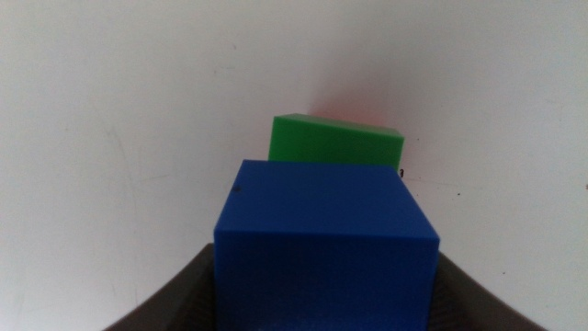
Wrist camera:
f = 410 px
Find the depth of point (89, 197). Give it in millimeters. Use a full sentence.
Relative to the camera, point (89, 197) sits at a depth of 269 millimeters.

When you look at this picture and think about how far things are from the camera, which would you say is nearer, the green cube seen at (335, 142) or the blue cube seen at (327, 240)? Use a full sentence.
Of the green cube seen at (335, 142) and the blue cube seen at (327, 240), the lower depth value goes to the blue cube.

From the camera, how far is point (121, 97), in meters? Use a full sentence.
Point (121, 97) sits 0.255 meters from the camera.

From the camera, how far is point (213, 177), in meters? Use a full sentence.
Point (213, 177) lies at roughly 0.258 meters from the camera.

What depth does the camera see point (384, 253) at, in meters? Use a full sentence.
The z-distance from the camera to point (384, 253) is 0.102 meters.

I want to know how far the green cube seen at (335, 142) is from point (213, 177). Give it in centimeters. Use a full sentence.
The estimated distance from point (213, 177) to the green cube seen at (335, 142) is 10.7 centimeters.

